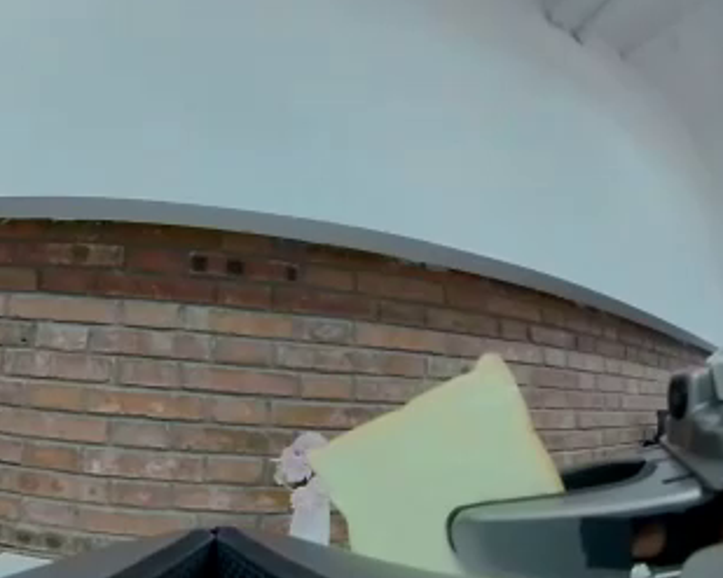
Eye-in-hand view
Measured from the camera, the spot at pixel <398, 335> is 0.81 m away.
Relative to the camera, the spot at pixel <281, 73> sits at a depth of 0.69 m.
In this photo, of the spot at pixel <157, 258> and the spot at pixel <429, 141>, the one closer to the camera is the spot at pixel <157, 258>.
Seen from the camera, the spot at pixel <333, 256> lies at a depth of 0.79 m.
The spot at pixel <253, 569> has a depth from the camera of 0.06 m.
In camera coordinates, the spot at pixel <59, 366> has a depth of 0.47 m.
